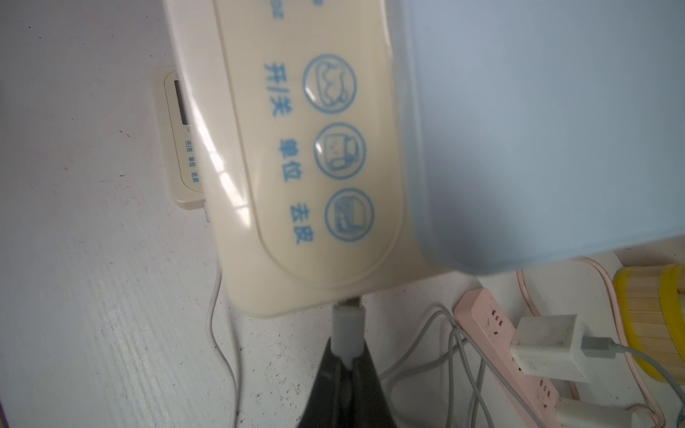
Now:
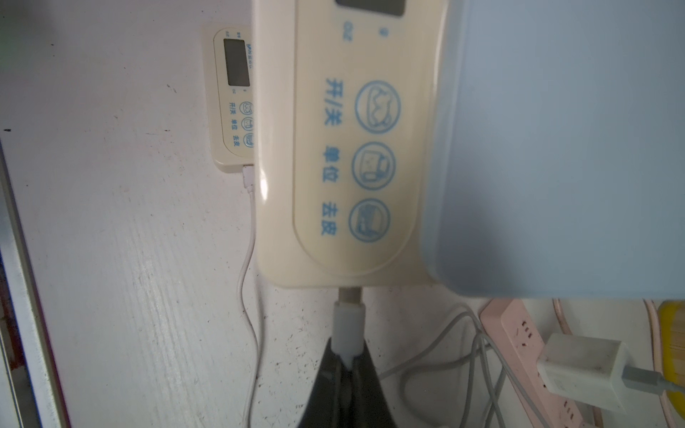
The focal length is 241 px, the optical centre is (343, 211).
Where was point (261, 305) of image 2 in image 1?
[236, 338]
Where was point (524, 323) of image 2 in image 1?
[494, 312]
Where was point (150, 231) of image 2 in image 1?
[111, 280]
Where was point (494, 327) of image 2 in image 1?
[466, 320]
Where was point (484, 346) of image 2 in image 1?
[460, 340]
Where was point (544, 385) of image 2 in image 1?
[519, 368]
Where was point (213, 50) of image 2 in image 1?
[164, 92]
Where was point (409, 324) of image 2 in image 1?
[387, 331]
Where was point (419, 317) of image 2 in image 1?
[396, 323]
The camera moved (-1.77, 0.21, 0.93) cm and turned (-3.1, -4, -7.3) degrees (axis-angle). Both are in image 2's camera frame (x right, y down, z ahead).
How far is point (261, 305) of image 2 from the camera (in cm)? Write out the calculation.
Match in image 1: (236, 338)
Lens distortion: small, but non-square pixels can throw off triangulation
Estimated depth ≈ 20.7 cm
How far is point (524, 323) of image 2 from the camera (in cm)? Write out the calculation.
Match in image 1: (494, 312)
Lens distortion: small, but non-square pixels can throw off triangulation
Estimated depth ≈ 25.2 cm
